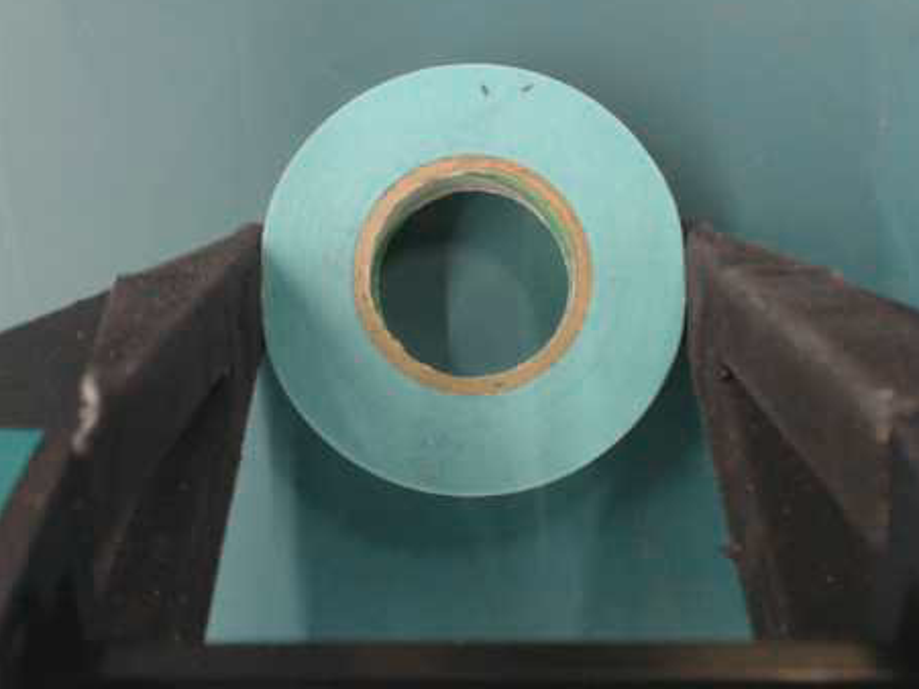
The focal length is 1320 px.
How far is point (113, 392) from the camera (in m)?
0.098
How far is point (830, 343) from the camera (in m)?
0.108
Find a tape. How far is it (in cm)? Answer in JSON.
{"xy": [437, 133], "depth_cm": 16.2}
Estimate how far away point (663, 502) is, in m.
0.170
